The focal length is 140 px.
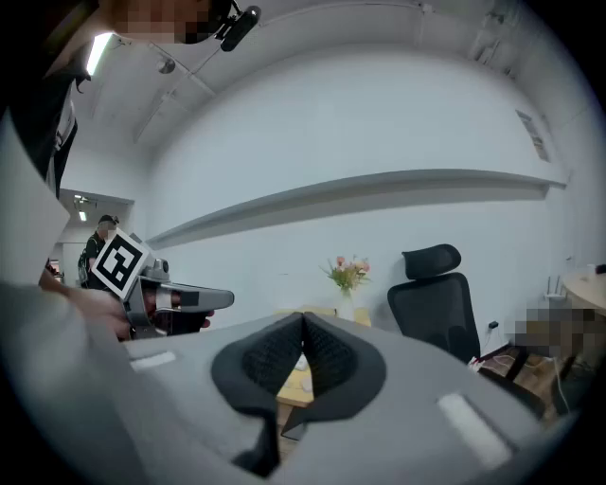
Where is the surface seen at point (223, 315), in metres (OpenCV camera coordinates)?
(-0.743, 0.685, 1.141)

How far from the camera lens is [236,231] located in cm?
110.6

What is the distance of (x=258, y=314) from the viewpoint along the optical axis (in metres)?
1.025

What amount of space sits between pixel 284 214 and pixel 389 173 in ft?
2.293

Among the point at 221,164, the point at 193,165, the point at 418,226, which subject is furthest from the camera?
the point at 193,165

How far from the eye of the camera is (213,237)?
119.2 cm

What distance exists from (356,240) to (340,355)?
833mm

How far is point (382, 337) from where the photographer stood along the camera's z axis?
0.066 m

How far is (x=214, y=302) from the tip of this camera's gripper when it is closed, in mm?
136

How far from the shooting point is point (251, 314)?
1047 millimetres

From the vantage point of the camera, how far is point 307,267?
92.4cm

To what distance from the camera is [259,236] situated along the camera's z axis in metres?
1.036

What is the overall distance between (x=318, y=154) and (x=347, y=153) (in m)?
0.169

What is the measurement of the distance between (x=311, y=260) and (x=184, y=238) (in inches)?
59.02

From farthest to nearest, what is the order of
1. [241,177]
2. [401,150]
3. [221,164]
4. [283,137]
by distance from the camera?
[221,164] > [241,177] > [283,137] > [401,150]

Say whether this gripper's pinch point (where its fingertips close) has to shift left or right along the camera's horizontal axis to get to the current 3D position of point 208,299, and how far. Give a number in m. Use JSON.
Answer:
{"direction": "left", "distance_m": 0.122}

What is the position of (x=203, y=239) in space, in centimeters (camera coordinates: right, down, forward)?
(-99.6, -3.1, 124.1)

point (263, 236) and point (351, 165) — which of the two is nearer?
point (351, 165)

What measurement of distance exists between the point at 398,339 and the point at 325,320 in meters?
0.050

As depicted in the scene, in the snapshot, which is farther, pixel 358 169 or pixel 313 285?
pixel 313 285

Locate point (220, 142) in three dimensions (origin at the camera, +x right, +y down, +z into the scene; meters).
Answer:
(-0.758, -0.905, 1.029)

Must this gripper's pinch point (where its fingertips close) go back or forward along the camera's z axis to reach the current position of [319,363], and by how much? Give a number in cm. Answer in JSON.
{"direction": "back", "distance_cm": 2.6}

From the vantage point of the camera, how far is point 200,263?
1248mm

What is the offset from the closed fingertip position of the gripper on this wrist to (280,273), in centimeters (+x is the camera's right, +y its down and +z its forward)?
(-15.4, 16.4, 87.1)

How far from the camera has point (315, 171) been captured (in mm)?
754

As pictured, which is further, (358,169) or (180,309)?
(358,169)

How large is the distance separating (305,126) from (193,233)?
1.449 metres
